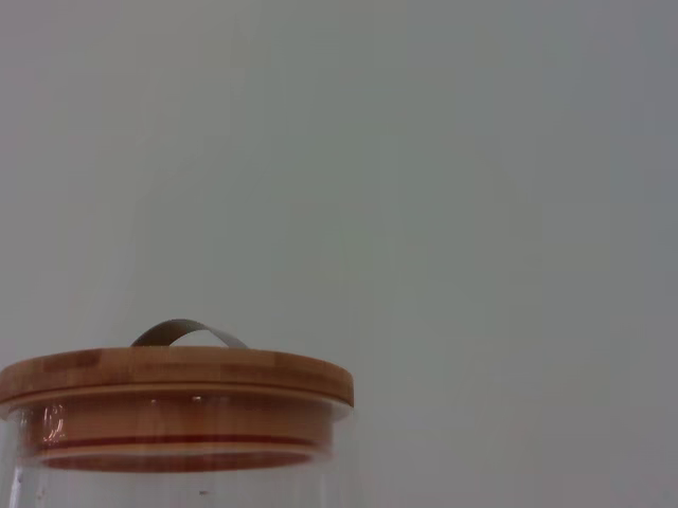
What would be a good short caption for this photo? A clear container with a wooden lid stands in front of a plain grey background.
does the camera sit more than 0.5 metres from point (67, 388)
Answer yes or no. no
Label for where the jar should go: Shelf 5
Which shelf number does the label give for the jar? Shelf 5
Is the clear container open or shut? Shut
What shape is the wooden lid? The lid is a round disc.
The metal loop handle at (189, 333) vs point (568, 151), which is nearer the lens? metal loop handle at (189, 333)
